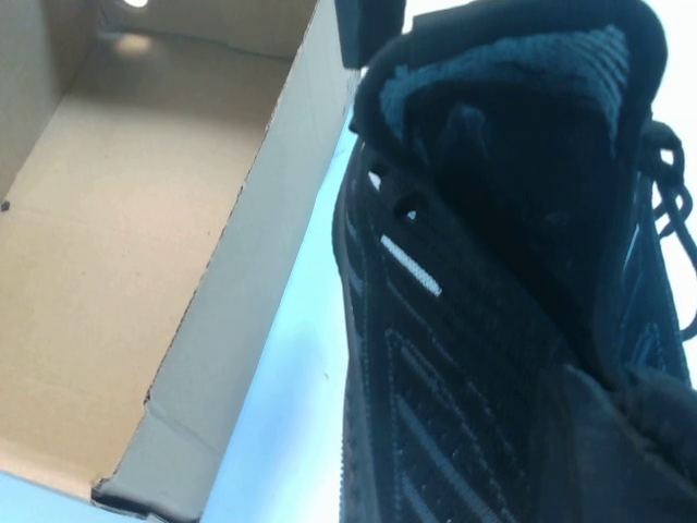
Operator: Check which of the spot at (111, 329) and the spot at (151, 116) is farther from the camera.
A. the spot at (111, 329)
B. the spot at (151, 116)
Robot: B. the spot at (151, 116)
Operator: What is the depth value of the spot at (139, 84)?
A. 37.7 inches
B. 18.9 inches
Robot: B. 18.9 inches
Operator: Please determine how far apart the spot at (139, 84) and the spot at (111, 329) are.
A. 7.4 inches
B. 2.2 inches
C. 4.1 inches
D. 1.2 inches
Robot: A. 7.4 inches
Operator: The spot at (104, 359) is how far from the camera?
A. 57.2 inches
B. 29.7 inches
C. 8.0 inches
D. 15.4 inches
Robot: D. 15.4 inches
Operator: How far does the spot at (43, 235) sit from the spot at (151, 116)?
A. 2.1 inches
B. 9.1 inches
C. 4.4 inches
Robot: C. 4.4 inches
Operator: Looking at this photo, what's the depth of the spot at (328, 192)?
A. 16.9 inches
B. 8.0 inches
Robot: A. 16.9 inches
